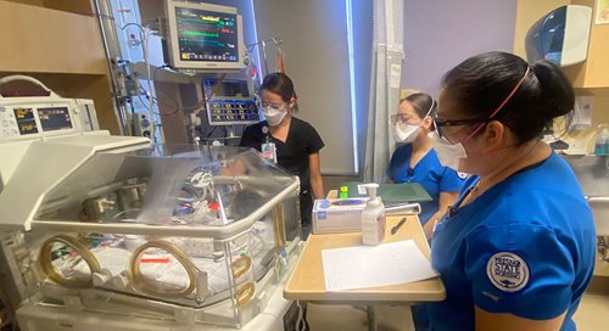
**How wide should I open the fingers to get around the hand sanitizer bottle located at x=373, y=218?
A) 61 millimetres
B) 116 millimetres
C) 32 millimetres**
A

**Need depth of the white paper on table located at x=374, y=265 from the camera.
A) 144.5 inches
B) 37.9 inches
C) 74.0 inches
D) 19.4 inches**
B

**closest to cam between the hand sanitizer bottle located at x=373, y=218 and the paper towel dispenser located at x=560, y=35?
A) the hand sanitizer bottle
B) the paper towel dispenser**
A

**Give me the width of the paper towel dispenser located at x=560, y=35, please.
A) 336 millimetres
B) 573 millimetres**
A

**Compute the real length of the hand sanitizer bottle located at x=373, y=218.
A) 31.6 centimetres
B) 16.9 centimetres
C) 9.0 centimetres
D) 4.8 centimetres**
B

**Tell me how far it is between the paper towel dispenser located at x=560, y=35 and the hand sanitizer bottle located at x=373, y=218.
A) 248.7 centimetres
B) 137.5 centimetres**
B

